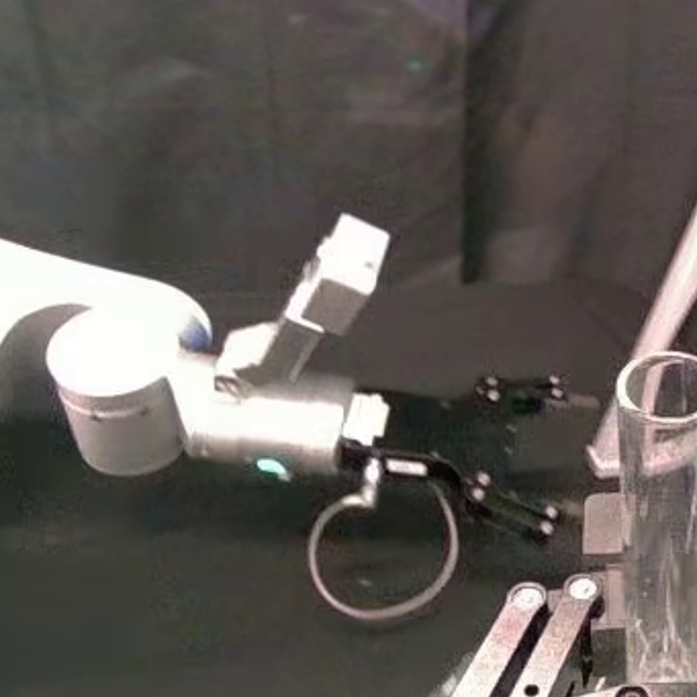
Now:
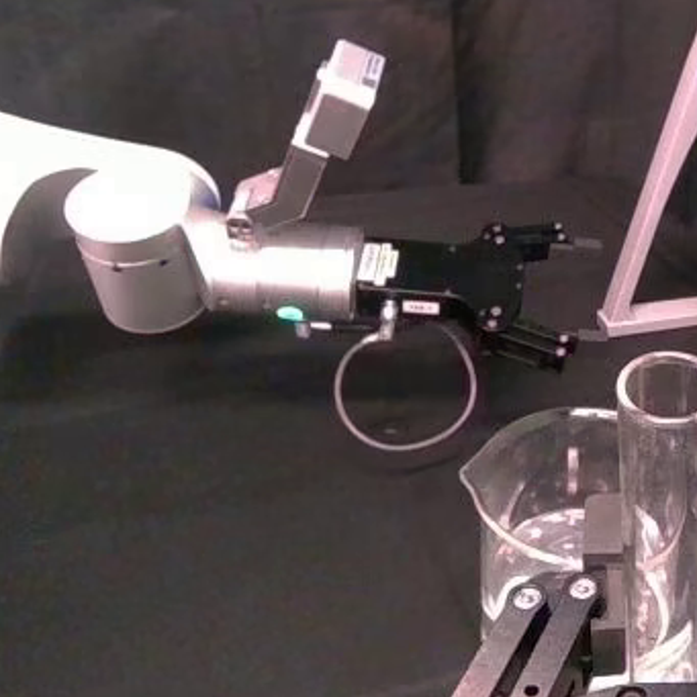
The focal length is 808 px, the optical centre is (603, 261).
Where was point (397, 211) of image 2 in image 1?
[395, 313]
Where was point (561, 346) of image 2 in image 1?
[546, 520]
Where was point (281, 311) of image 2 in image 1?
[261, 463]
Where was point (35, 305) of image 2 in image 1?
[14, 404]
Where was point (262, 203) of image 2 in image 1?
[252, 364]
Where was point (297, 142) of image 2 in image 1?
[292, 315]
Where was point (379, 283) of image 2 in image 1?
[366, 442]
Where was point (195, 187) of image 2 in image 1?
[187, 327]
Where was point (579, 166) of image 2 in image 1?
[582, 270]
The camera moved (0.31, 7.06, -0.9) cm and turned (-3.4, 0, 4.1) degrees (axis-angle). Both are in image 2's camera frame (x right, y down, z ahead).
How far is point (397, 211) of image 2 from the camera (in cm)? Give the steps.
Same point in image 1: (395, 313)
Lens distortion: small
Corrected for the turn = (395, 313) rotated by (3.4, 0, -4.1) degrees = (398, 280)
Disparity in y = 280 - 211 = 69 px
Pixels from centre = 280 - 261 = 19 px
Depth = (focal length * move down - pixels from centre * move ahead) / disparity = (808 * 7.06 - 19 * (-0.9)) / 69 = (5704.48 - (-17.1)) / 69 = 5721.58 / 69 = 82.9 cm
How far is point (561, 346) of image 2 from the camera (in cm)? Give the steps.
Same point in image 1: (546, 520)
Lens distortion: small
Corrected for the turn = (546, 520) rotated by (3.4, 0, -4.1) degrees = (564, 471)
Disparity in y = 471 - 346 = 125 px
Pixels from centre = 471 - 261 = 210 px
Depth = (focal length * move down - pixels from centre * move ahead) / disparity = (808 * 7.06 - 210 * (-0.9)) / 125 = (5704.48 - (-189)) / 125 = 5893.48 / 125 = 47.1 cm
